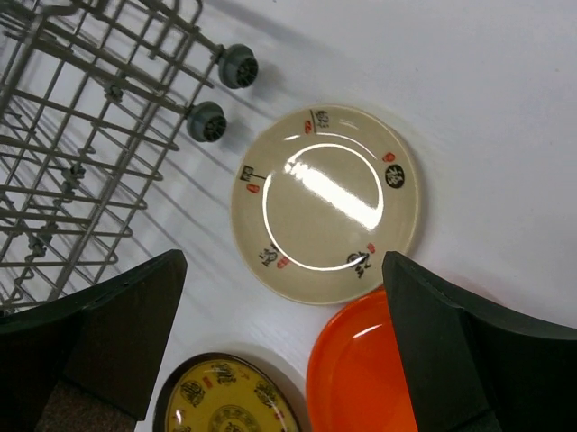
closest to cam between the brown-and-yellow plate near x=226, y=406 and the surface at x=100, y=365? Answer: surface at x=100, y=365
Camera-to-dish rack near x=73, y=118 range (centimetres)? Answer: 41.6
distance from the table near x=505, y=90 to the orange plate near x=361, y=379 (centimetres)? Answer: 22.4
Determine the distance from the dish rack near x=73, y=118 to the brown-and-yellow plate near x=226, y=406. I need it in centimetres. Answer: 36.5
I want to know how far the cream plate near x=325, y=202 is from the camera. I need it in centimetres. Answer: 28.1
Next, the distance between the surface at x=290, y=265 and the cream plate near x=325, y=202. I need it in centimetres. Answer: 5.8
I need to know: is the table near x=505, y=90 nearer the camera than the surface at x=35, y=62 is? Yes or no? Answer: Yes.
